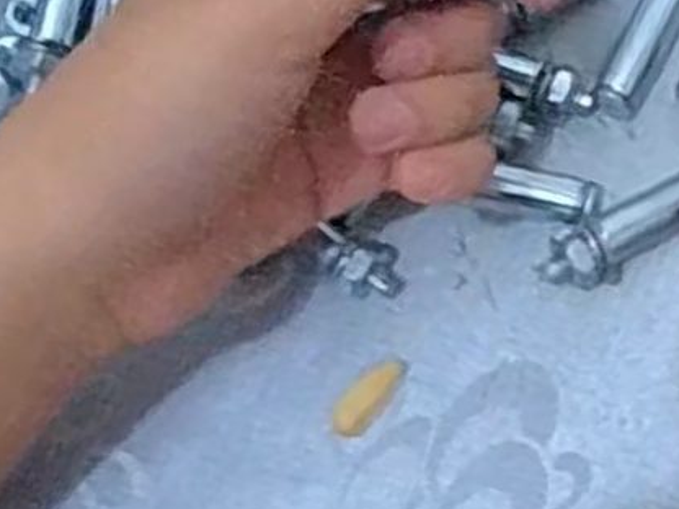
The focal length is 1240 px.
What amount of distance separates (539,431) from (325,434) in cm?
4.9

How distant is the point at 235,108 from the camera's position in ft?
0.677

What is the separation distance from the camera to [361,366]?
11.44 inches

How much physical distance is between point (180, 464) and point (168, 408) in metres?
0.013

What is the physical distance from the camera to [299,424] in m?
0.289

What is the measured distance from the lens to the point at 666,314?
284 mm

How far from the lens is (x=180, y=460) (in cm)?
29.2

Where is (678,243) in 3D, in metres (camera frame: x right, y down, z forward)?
(0.081, -0.002, 0.287)

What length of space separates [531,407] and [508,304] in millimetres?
25

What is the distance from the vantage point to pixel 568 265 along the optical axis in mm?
282

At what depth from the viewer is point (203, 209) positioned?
0.730 feet

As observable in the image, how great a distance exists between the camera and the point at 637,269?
28.7 cm

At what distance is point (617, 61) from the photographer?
301mm

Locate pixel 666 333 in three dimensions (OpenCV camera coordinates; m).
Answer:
(0.077, 0.019, 0.284)

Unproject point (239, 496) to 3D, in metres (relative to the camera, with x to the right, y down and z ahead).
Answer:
(-0.022, 0.055, 0.287)

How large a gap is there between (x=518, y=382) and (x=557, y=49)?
0.275 ft

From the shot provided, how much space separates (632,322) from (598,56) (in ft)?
0.223

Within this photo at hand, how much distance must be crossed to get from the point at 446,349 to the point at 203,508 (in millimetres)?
66
